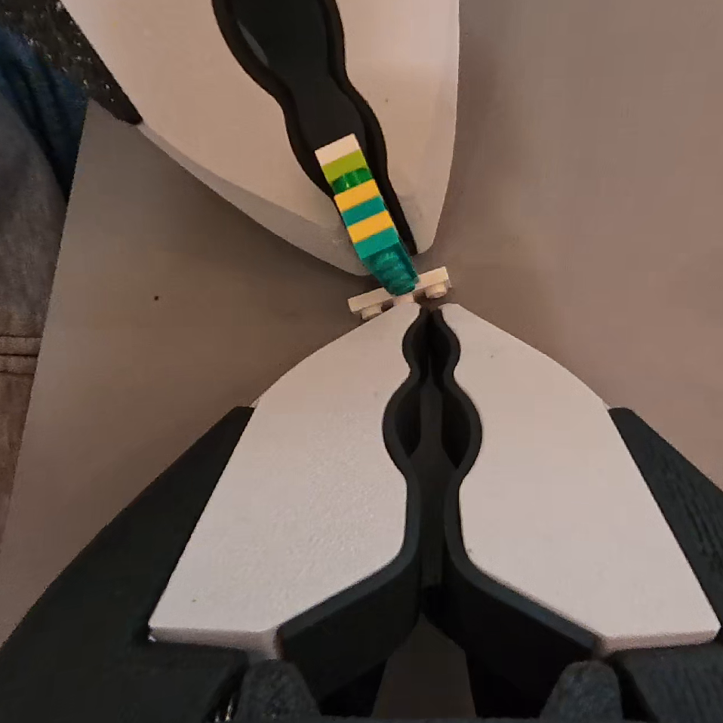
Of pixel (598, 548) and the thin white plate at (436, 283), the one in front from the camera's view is pixel (598, 548).
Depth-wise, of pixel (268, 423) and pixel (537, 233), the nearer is pixel (268, 423).
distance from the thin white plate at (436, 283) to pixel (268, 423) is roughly 6.4 centimeters
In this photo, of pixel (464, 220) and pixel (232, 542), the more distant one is pixel (464, 220).
